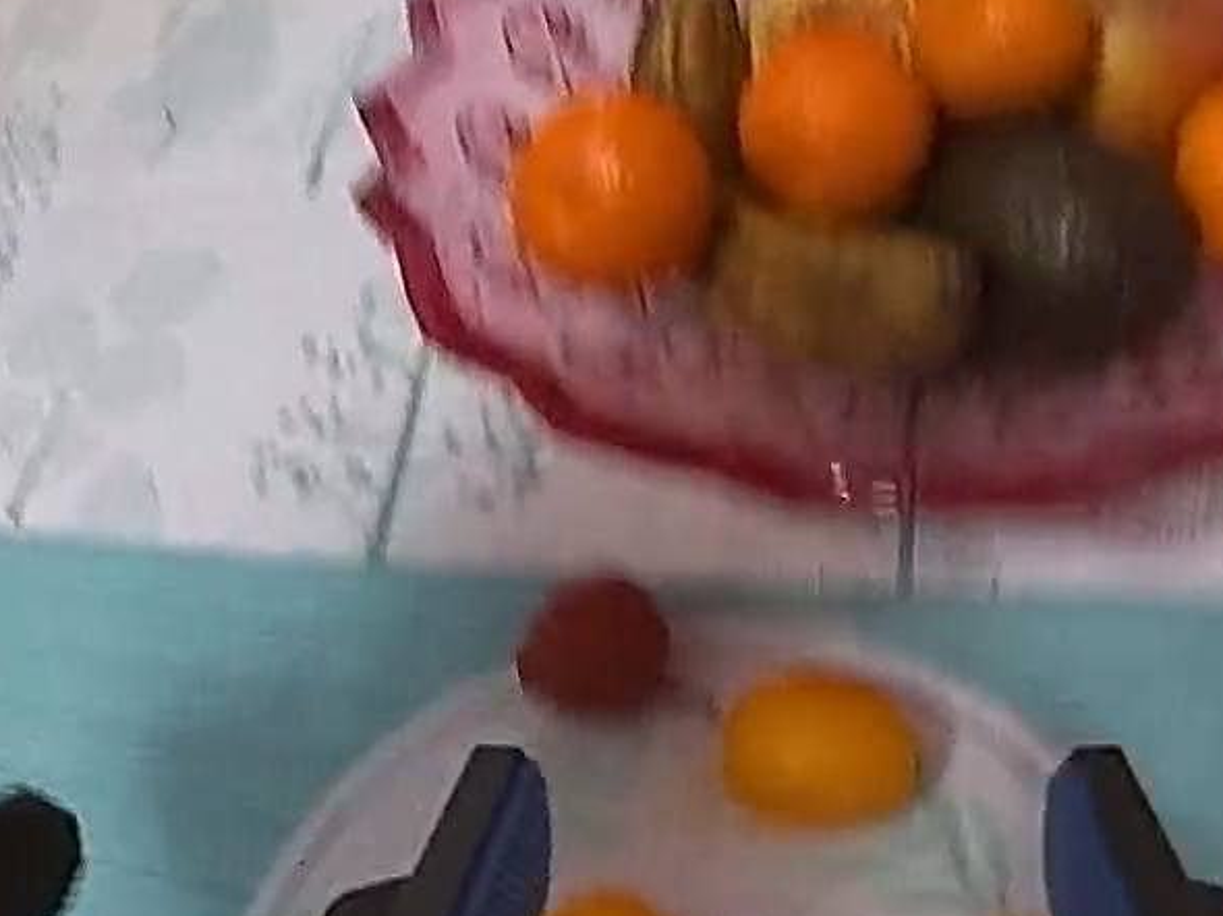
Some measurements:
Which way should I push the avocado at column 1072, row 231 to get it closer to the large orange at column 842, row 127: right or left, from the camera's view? left
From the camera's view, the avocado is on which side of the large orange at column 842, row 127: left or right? right
